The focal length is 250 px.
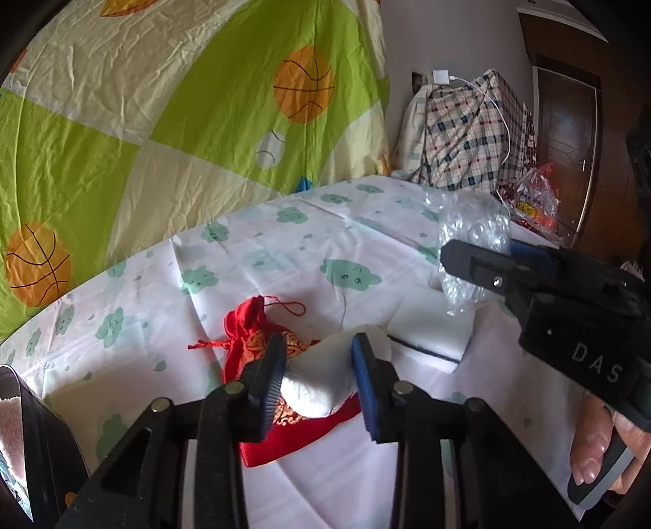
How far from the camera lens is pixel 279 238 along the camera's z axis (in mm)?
325

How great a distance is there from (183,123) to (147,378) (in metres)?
0.339

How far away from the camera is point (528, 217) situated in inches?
30.66

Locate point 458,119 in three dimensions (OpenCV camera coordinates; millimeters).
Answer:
(386, -437, 500)

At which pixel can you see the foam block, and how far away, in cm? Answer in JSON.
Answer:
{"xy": [431, 330], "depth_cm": 15.3}

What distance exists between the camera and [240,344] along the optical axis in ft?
0.526

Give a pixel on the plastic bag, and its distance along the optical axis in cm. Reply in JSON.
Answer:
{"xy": [472, 231], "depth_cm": 11.5}

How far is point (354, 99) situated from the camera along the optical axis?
41.0cm

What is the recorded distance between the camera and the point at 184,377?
0.162m

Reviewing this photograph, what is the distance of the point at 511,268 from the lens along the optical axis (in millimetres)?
80

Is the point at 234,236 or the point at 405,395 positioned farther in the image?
the point at 234,236

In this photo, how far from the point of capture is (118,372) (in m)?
0.160

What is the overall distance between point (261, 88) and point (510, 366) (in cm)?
49.3

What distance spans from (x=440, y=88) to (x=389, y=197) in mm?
453

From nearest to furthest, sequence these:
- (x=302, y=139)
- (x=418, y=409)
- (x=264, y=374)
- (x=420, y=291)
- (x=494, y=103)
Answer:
(x=418, y=409) → (x=264, y=374) → (x=420, y=291) → (x=302, y=139) → (x=494, y=103)

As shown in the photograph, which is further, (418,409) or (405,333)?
(405,333)

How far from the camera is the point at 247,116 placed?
0.339 metres

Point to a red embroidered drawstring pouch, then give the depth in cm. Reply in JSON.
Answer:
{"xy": [252, 337], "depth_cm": 15.6}

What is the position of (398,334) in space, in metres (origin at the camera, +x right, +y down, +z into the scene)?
(0.053, 0.037, 0.158)

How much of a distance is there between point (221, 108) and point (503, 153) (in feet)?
2.534
